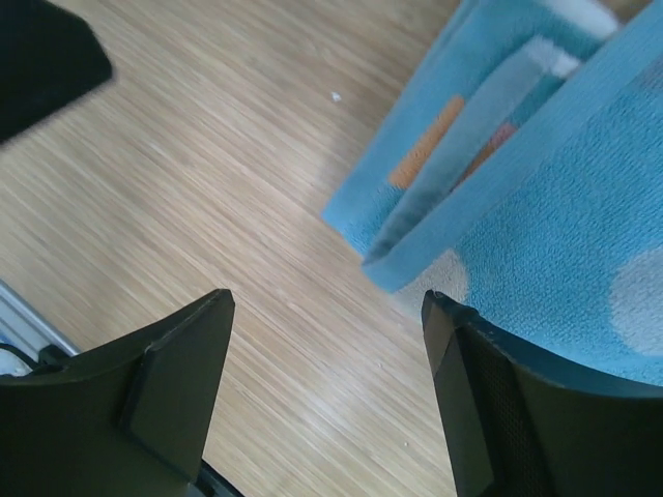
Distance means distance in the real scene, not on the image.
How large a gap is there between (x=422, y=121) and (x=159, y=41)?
0.147m

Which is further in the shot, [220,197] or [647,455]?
[220,197]

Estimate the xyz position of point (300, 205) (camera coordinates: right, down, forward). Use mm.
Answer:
(-16, -22, 209)

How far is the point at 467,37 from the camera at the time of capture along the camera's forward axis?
0.483 feet

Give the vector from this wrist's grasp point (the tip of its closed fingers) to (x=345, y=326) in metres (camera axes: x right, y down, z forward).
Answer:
(0.010, 0.025, 0.074)

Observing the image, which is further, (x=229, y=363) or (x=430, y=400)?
(x=229, y=363)

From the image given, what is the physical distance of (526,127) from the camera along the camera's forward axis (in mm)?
140

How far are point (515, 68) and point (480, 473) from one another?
0.419 ft

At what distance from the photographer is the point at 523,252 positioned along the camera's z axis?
5.85 inches

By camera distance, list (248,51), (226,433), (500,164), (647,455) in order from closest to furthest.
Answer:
(647,455) → (500,164) → (248,51) → (226,433)

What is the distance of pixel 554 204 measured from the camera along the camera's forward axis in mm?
142

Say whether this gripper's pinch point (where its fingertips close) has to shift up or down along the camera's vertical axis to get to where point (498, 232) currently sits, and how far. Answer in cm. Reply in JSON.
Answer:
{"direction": "up", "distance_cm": 2.4}

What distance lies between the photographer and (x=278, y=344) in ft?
0.817

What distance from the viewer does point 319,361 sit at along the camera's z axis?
240mm

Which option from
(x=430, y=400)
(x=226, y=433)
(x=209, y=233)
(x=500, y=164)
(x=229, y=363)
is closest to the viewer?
(x=500, y=164)

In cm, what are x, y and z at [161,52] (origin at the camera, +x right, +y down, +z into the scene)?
(-9.0, -10.3, 21.1)

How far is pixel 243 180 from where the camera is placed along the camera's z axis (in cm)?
21.8

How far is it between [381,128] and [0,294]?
396 mm

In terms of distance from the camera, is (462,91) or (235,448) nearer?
(462,91)

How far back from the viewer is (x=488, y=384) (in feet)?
0.287

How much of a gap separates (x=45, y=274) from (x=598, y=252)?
38.1cm

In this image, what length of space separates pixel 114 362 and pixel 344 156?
0.454ft

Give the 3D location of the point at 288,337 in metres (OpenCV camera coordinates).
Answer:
(-0.027, 0.053, 0.244)

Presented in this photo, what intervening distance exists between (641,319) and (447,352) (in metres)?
0.078

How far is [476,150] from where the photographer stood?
150mm

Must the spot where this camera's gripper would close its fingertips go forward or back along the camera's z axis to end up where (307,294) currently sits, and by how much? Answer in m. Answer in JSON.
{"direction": "forward", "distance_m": 0.077}

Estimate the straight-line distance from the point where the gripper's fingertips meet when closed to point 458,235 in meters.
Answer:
0.055
